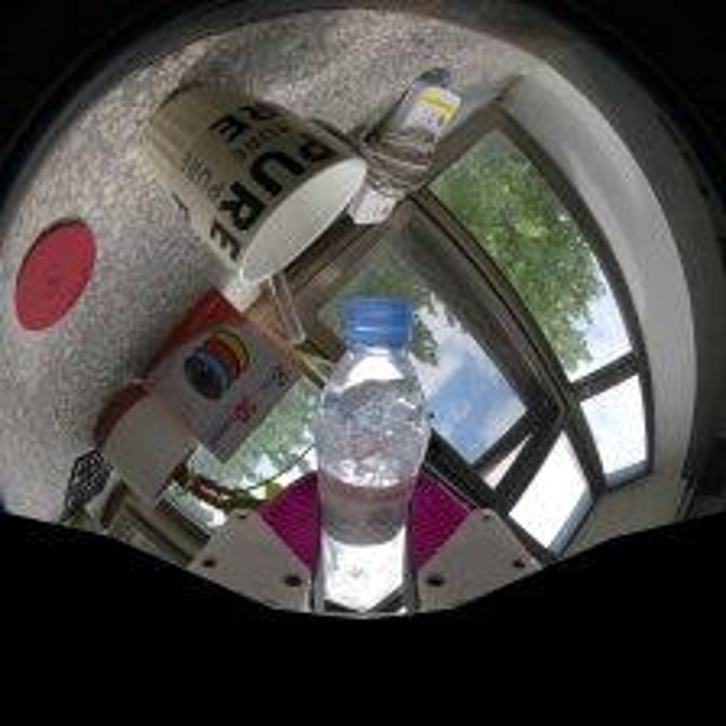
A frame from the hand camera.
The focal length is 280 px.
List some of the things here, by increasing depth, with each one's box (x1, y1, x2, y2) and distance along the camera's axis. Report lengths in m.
1. white PURE cup: [143, 84, 366, 285]; 0.088 m
2. 3D printer filament box: [146, 288, 301, 463]; 0.406 m

